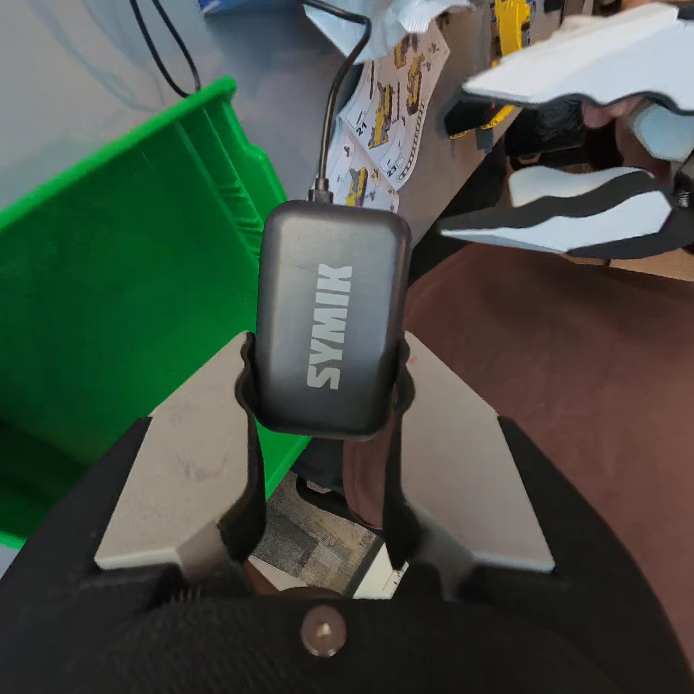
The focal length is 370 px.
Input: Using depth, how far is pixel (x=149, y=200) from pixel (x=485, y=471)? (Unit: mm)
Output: approximately 268 mm
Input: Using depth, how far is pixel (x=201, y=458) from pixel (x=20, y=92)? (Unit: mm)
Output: approximately 239 mm
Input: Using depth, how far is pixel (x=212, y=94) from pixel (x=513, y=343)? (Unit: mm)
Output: approximately 275 mm
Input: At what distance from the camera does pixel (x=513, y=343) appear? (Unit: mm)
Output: approximately 324 mm
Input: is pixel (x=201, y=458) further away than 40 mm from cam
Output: yes
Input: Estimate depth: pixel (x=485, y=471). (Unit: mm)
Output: approximately 77 mm
